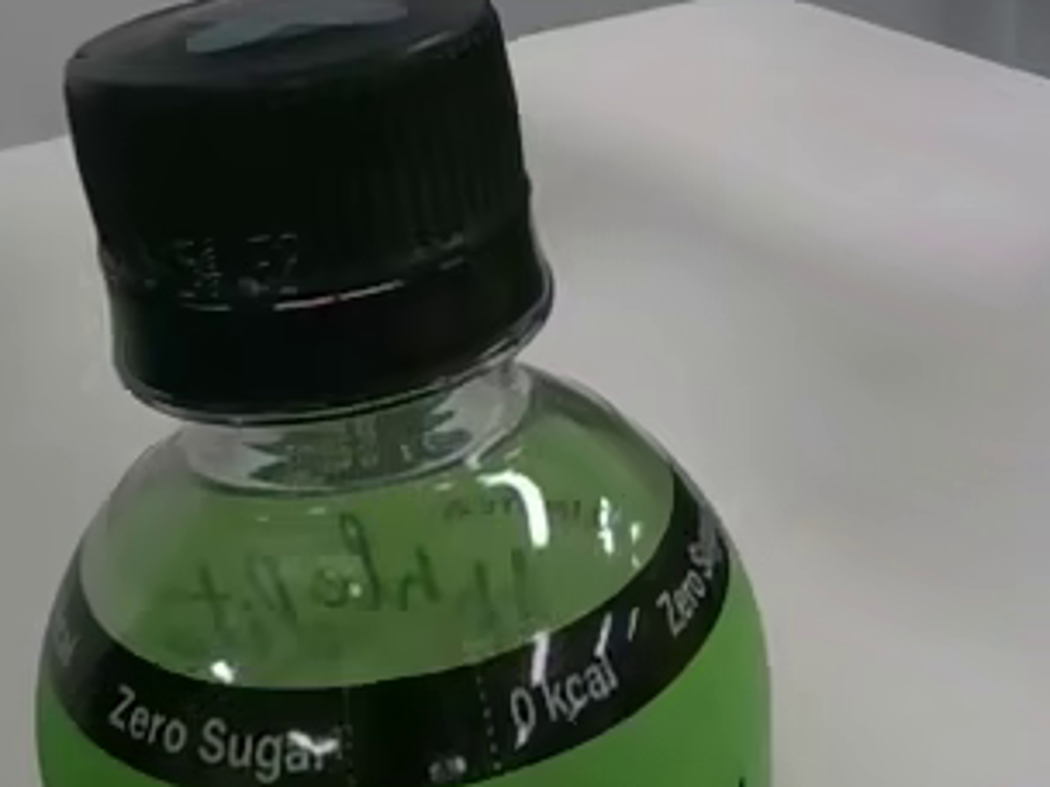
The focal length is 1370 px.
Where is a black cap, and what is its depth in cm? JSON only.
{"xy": [336, 188], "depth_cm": 8.4}
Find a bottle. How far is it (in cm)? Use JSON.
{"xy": [416, 778], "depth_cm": 9.2}
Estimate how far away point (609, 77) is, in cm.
81.1
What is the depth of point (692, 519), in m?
0.110
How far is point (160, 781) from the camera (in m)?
0.095
